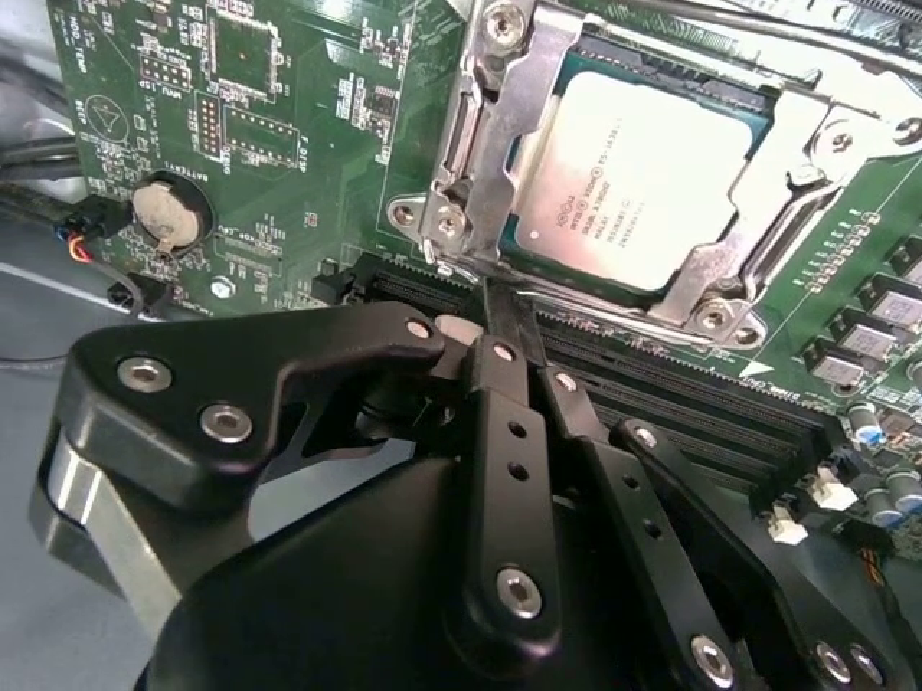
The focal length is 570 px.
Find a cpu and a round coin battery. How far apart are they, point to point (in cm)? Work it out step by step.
Cpu: at (656, 173), depth ≈ 12.2 cm
Round coin battery: at (170, 215), depth ≈ 16.1 cm
Difference across the image ≈ 12.4 cm
Depth difference = 16.1 − 12.2 = 3.9 cm
Total distance = √(difference across the image² + depth difference²) = √(12.4² + 3.9²) = 13.0 cm
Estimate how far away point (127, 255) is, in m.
0.185
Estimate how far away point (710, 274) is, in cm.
13.5
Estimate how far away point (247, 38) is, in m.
0.131
